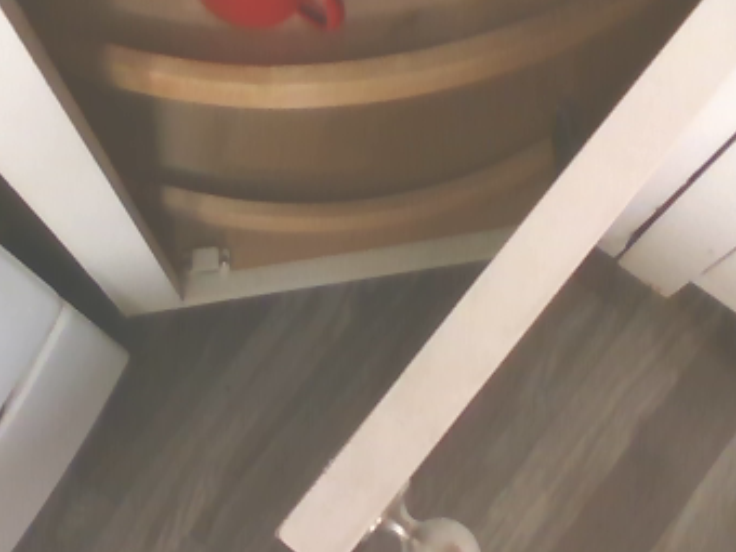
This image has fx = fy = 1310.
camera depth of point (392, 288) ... 46.0 inches
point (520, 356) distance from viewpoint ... 45.9 inches
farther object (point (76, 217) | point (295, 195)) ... point (295, 195)
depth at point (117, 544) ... 44.3 inches
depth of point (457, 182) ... 40.9 inches
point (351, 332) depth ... 45.7 inches
